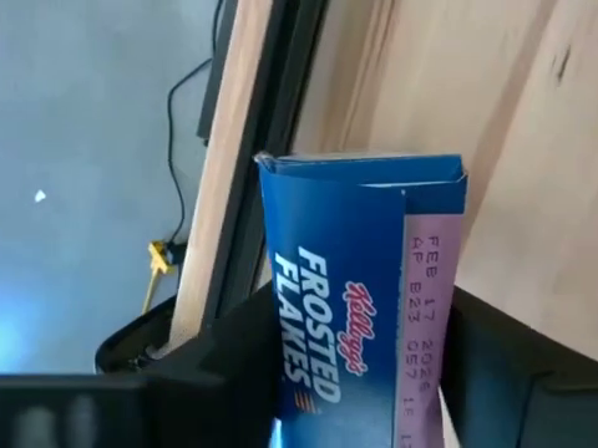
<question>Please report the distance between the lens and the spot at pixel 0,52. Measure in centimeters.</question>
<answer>Estimated at 138.6 cm.</answer>
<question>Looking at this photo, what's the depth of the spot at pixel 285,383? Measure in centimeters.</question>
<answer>It's roughly 8.2 cm from the lens.</answer>
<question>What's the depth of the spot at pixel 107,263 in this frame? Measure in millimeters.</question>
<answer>Somewhere near 1415 mm.</answer>
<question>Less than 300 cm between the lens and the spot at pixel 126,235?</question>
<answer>yes</answer>
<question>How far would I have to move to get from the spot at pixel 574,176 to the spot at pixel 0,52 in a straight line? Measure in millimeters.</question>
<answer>1729 mm</answer>
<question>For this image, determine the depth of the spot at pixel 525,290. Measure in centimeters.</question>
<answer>Somewhere near 18.2 cm.</answer>
